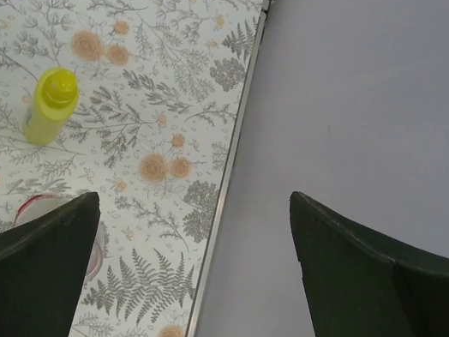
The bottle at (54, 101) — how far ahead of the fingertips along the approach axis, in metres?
It's 0.107 m.
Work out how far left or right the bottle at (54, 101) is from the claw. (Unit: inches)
4.1 in to the left or so.
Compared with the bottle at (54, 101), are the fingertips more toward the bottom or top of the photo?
The fingertips are closer to the bottom edge than the bottle at (54, 101).
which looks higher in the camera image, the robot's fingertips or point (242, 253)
The robot's fingertips are higher in the camera image.
